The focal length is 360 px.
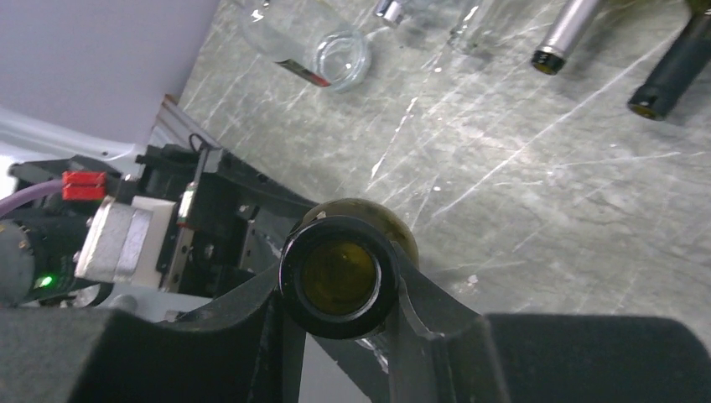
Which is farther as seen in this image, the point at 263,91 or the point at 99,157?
the point at 263,91

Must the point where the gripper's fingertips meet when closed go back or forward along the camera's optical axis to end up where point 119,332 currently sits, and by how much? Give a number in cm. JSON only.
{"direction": "back", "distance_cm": 11.6}

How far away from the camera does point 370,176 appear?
18.48 inches

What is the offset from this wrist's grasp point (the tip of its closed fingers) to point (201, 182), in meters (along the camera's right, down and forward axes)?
(-0.111, -0.031, 0.115)

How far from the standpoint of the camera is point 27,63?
59.3 centimetres

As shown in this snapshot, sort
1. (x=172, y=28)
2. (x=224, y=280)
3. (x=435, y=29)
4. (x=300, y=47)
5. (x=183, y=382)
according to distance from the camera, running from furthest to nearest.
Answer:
(x=172, y=28), (x=435, y=29), (x=300, y=47), (x=224, y=280), (x=183, y=382)

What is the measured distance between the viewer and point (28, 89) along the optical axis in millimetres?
613

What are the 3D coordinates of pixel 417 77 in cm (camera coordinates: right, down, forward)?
(6.9, -15.0, 44.8)

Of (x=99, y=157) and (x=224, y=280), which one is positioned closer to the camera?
(x=224, y=280)

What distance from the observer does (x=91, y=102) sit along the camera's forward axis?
2.254ft

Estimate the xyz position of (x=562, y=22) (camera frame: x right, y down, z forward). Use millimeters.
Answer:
(176, -156, 317)

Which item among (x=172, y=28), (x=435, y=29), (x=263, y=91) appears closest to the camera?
(x=435, y=29)

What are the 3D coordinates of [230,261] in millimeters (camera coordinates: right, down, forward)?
(-111, 52, 309)

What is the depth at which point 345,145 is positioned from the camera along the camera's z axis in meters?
0.50

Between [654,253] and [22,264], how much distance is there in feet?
1.53

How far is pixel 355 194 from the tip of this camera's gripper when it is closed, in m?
0.33

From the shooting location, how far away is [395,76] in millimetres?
466

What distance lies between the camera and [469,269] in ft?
1.27

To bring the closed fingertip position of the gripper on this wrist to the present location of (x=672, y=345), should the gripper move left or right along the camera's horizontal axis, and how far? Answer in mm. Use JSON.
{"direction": "right", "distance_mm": 36}

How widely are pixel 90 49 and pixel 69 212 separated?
0.54 meters

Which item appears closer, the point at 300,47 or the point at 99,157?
the point at 300,47

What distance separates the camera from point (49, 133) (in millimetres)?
437

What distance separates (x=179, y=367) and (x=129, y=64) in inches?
33.12

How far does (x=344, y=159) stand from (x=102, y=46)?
522 millimetres

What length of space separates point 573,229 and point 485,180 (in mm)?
96

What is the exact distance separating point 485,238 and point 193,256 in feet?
0.91

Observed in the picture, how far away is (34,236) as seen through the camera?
9.05 inches
